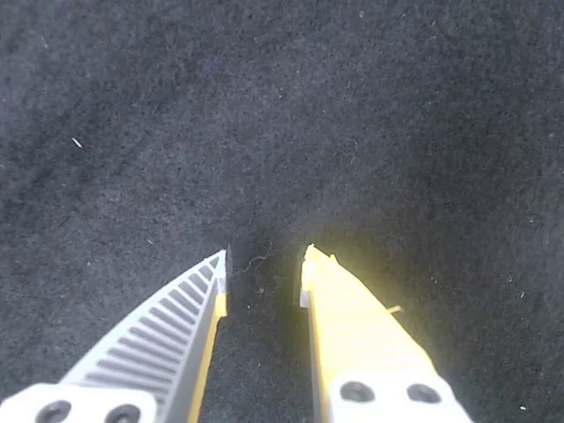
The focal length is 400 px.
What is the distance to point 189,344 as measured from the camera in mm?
90

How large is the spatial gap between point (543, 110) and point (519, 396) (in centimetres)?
10.9

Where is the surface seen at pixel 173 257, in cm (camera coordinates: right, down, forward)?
(-3.4, 1.8, 13.7)

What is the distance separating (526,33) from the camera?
13.5 centimetres

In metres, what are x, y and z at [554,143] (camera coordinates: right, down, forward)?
(0.100, -0.022, 0.142)

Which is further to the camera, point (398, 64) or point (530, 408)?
point (530, 408)

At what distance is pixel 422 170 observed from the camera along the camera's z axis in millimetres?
140

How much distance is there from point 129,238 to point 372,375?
0.300 feet

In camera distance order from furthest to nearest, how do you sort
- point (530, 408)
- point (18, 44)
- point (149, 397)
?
point (530, 408)
point (18, 44)
point (149, 397)

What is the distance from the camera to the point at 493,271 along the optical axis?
0.146m

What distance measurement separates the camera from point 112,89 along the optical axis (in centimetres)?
12.7

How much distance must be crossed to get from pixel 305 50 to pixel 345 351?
0.093 metres

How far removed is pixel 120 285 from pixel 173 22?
3.46 inches

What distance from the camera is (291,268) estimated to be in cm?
14.1

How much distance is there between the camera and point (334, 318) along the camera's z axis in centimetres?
9.6

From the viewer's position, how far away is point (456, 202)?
0.467ft

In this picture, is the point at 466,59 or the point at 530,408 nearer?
the point at 466,59

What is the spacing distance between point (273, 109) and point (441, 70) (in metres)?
0.058

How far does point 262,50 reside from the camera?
0.424 ft

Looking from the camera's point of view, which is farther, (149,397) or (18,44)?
(18,44)

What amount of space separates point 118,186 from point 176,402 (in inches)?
3.05

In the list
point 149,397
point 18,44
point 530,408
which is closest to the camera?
point 149,397

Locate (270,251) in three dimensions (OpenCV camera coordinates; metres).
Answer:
(0.000, 0.016, 0.140)
